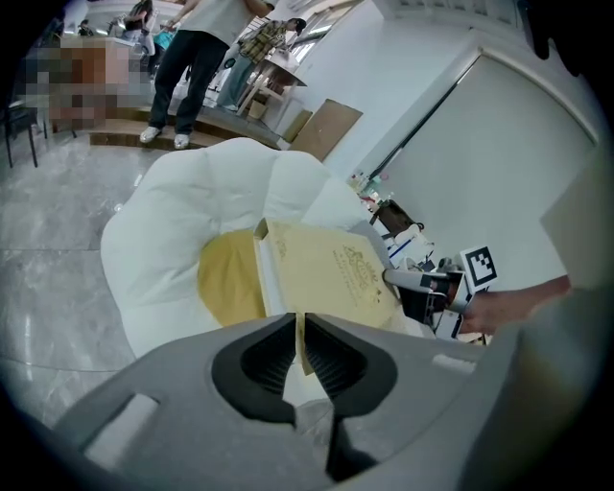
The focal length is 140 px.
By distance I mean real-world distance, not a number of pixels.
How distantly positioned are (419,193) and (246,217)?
125.9 cm

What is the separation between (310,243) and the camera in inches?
6.33

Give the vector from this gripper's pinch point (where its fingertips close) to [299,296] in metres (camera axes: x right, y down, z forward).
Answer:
(-0.012, -0.003, 0.020)

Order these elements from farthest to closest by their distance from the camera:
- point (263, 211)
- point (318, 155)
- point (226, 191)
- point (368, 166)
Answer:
1. point (318, 155)
2. point (368, 166)
3. point (263, 211)
4. point (226, 191)

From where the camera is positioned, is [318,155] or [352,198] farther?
[318,155]

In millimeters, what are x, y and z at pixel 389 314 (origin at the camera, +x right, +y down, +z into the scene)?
(134, 111, 194)

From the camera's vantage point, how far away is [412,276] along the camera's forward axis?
7.76 inches

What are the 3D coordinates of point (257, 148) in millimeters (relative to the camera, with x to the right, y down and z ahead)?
(-172, -350, 465)

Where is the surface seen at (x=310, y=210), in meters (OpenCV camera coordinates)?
(0.024, -0.134, 0.583)

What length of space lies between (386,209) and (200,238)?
1.204m

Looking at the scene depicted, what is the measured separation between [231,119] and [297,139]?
82.0 centimetres

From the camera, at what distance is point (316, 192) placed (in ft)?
1.901

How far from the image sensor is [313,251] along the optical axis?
0.158m

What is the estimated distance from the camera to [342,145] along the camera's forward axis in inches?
45.98

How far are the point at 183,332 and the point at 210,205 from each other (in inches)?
12.90

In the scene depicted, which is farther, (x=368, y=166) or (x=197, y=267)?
(x=368, y=166)

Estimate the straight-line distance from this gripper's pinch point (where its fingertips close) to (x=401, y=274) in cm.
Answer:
18.1

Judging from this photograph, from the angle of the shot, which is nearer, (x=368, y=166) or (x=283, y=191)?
(x=283, y=191)

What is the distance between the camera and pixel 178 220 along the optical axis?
0.274 meters

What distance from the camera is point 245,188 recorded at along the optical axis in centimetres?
45.0

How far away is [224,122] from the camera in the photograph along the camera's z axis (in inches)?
44.00

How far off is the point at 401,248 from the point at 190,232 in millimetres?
1080

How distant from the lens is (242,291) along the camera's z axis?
318 mm

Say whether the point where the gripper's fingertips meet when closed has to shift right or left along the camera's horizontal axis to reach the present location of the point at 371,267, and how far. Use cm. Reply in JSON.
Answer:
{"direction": "right", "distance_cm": 10.1}

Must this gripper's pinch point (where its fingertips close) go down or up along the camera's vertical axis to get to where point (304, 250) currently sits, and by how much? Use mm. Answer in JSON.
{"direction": "up", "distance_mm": 45}

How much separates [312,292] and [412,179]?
135.8cm

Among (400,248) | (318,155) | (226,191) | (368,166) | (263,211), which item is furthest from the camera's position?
(318,155)
